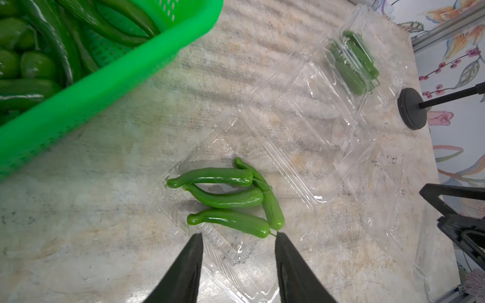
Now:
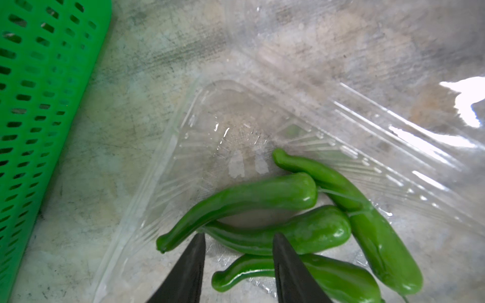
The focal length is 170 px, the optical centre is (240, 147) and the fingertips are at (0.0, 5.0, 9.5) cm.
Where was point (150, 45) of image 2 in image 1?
[187, 81]
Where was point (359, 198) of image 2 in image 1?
[268, 185]
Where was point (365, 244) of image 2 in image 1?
[267, 206]
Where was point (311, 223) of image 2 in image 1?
[248, 191]
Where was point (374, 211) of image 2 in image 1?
[273, 192]
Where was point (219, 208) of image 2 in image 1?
[204, 175]
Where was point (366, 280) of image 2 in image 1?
[264, 222]
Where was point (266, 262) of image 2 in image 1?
[220, 212]
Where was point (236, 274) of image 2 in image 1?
[201, 217]
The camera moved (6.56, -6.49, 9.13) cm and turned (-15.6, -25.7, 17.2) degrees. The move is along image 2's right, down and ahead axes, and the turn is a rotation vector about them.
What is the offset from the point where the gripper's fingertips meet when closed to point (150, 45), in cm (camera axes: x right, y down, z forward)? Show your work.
Same point in image 1: (187, 81)
Lens distortion: small
Corrected for the turn = (187, 81) rotated by (15.6, 25.7, -17.2) degrees = (237, 36)
Shift in x = 237 - 150 = 87 px
Pixels from centre = 237 - 240 = -3 px
Depth = (focal length · move right - pixels from centre · move ahead) / shift = (170 · 6.56 - (-3) · 9.13) / 87 = (1115.2 - (-27.39)) / 87 = 1142.59 / 87 = 13.1 cm
Right of the camera ≈ -6.9 cm
Down from the camera ≈ -7.3 cm
Offset = (right, down, depth) - fingertips = (-6.9, -7.3, 13.1) - (0.0, 5.0, 9.5) = (-6.9, -12.3, 3.6) cm
Would closing now pinch that exact spot? no
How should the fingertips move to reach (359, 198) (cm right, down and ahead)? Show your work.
Same point in image 1: (268, 185)
Lens distortion: small
Corrected for the turn = (268, 185) rotated by (15.6, 25.7, -17.2) degrees = (362, 116)
Shift in y = 116 - 198 = -82 px
Pixels from centre = 116 - 147 = -31 px
Depth = (focal length · move down - pixels from centre · move ahead) / shift = (170 · (-6.49) - (-31) · 9.13) / (-82) = (-1103.3 - (-283.03)) / (-82) = -820.27 / (-82) = 10.0 cm
Right of the camera ≈ 7.0 cm
Down from the camera ≈ 2.8 cm
Offset = (right, down, depth) - fingertips = (7.0, 2.8, 10.0) - (0.0, 5.0, 9.5) = (7.0, -2.2, 0.5) cm
Would closing now pinch that exact spot? no
